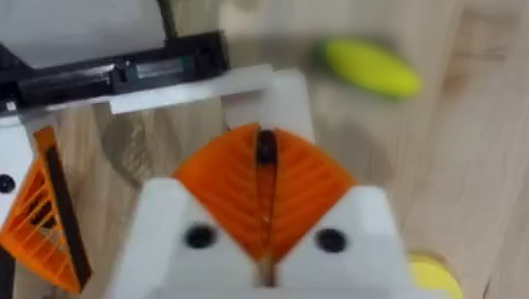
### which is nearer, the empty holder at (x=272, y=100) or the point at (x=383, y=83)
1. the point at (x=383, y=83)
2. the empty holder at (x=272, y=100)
2

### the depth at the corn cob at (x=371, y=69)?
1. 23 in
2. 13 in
2

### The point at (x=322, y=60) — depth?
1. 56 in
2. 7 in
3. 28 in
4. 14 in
4

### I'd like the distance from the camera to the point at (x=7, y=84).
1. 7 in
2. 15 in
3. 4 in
1

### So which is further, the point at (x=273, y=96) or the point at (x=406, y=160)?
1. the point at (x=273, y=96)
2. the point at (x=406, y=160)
2

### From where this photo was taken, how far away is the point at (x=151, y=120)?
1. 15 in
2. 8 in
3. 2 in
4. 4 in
1

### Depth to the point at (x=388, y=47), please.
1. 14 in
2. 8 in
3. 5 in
1

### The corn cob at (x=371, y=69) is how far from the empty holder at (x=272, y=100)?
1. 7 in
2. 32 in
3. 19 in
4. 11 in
1

